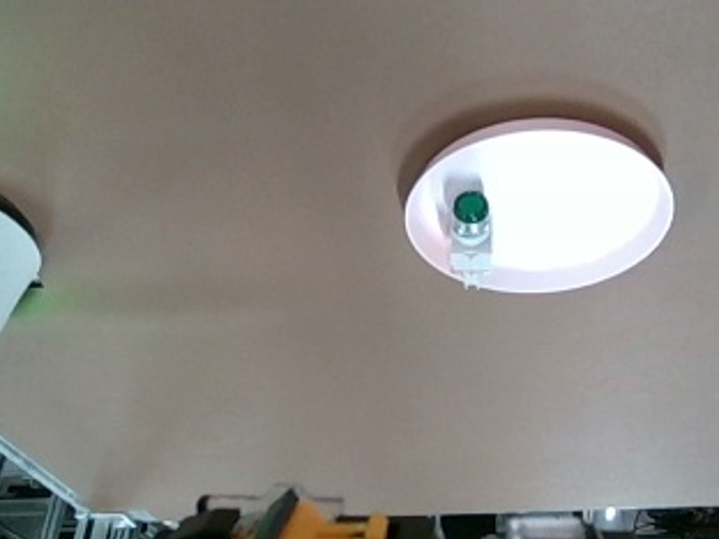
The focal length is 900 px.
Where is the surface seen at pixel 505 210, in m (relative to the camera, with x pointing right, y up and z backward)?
(0.101, 0.040, -0.605)

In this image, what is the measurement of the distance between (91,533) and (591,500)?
0.695 metres

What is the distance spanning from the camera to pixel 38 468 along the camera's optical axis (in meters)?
1.080

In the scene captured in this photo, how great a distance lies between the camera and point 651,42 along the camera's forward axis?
48.5 cm

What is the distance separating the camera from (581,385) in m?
0.835

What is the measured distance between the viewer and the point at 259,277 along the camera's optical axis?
27.87 inches

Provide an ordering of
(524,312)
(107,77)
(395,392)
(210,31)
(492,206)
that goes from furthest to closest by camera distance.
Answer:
(395,392), (524,312), (492,206), (107,77), (210,31)

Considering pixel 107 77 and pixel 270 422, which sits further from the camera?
pixel 270 422

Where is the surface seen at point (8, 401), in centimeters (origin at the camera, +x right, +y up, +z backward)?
(-34.7, -13.2, -92.8)

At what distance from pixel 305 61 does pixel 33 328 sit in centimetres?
41.3

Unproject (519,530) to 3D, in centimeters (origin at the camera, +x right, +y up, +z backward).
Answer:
(2.5, -4.1, -13.8)

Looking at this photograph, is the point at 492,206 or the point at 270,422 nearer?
the point at 492,206

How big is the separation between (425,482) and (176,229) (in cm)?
53.5

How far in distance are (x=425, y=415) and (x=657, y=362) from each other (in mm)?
243

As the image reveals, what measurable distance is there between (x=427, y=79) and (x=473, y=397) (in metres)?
0.423

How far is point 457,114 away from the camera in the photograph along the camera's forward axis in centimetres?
54.2

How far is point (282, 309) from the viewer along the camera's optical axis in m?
0.746

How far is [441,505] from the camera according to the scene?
1131 millimetres

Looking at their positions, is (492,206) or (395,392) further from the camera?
(395,392)

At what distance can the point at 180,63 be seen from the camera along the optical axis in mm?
525

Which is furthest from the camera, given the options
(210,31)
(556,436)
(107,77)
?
(556,436)

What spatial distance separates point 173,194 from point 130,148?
5.0 cm

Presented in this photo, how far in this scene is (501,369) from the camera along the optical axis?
2.678 ft
